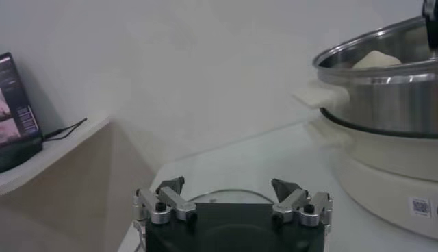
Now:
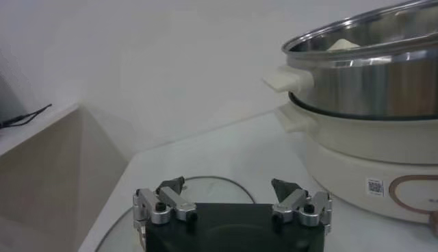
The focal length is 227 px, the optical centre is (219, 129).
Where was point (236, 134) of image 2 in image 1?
[262, 146]
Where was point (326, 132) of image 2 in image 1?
[363, 148]
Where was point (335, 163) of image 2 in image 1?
[372, 180]
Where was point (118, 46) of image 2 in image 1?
[148, 63]
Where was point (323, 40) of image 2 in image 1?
[354, 51]
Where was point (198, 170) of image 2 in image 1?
[225, 183]
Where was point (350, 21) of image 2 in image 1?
[383, 31]
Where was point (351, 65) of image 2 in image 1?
[388, 82]
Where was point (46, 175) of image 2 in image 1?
[80, 185]
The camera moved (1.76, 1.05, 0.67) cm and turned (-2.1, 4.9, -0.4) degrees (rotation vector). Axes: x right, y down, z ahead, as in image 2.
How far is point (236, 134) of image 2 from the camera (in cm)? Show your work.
In image 1: (262, 146)
Lens distortion: small
Without the rotation = (262, 146) rotated by (2.1, -4.9, 0.4) degrees = (242, 138)
Disparity in x = 242 - 236 = 6 px, too small to triangulate
Depth by eye: about 59.8 cm
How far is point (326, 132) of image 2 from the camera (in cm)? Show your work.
In image 1: (363, 148)
Lens distortion: small
Without the rotation = (363, 148) rotated by (2.1, -4.9, 0.4) degrees = (337, 140)
Disparity in x = 337 - 326 = 11 px
Pixels from centre = 337 - 219 = 118 px
Depth = (focal length * move right - pixels from centre * move ahead) / disparity = (227 * 1.76 - 118 * 0.67) / 11 = (399.52 - 79.06) / 11 = 320.46 / 11 = 29.1 cm
